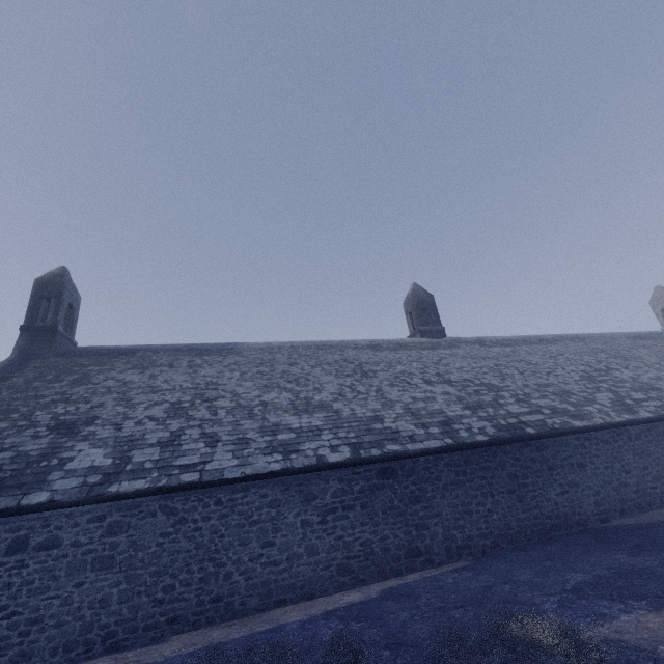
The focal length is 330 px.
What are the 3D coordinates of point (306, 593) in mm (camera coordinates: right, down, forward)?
(-591, 6091, 7719)

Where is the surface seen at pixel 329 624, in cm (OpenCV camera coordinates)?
(-5, 557, 634)

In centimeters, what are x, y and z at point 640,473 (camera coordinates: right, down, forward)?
(1080, 496, 1162)

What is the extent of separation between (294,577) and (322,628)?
1.74 metres

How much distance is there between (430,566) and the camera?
8.63m

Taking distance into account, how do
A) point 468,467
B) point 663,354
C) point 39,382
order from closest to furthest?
1. point 468,467
2. point 39,382
3. point 663,354

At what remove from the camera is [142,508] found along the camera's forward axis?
24.8 ft

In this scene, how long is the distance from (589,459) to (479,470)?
14.6 feet

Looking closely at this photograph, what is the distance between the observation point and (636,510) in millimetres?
10953

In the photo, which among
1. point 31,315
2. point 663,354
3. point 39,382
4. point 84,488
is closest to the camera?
point 84,488

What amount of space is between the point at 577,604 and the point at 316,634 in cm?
456

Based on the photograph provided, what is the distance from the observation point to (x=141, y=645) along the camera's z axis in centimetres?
660

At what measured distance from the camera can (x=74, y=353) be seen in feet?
45.4

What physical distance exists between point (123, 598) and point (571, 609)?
8.46 metres

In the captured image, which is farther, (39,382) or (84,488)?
(39,382)

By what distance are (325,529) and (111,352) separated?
11776 mm

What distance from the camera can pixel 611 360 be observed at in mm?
18578

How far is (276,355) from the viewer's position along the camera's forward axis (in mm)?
15641

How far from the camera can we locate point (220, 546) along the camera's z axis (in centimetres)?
766

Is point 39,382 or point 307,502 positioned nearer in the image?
point 307,502

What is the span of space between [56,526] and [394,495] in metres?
7.88

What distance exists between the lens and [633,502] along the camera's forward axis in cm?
1105

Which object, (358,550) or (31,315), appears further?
(31,315)
